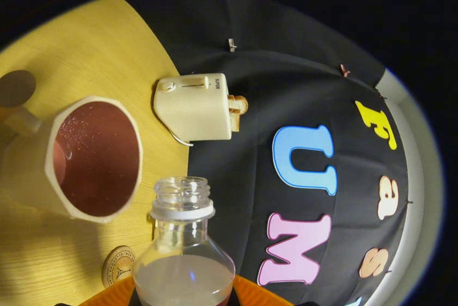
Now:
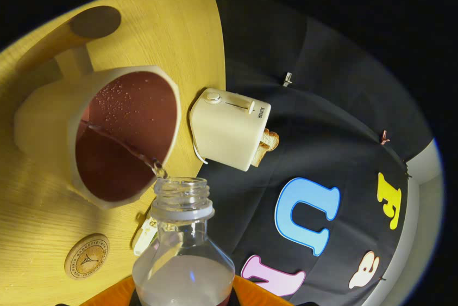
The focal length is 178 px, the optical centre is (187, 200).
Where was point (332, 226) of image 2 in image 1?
[335, 161]
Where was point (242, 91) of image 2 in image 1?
[194, 69]
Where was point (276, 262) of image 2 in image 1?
[296, 213]
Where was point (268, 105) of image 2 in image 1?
[221, 75]
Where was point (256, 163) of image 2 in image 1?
[236, 129]
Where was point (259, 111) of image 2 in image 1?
[215, 83]
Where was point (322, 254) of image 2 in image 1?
[337, 192]
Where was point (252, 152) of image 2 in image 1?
[227, 120]
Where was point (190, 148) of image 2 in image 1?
[170, 138]
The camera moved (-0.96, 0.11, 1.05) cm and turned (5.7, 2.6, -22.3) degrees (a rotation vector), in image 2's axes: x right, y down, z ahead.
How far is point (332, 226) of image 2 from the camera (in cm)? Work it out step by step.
In image 1: (335, 161)
Lens distortion: too large to triangulate
Depth ≈ 55.5 cm
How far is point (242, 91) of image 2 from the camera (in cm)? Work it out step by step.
In image 1: (194, 69)
Lens distortion: too large to triangulate
Depth ≈ 69.6 cm
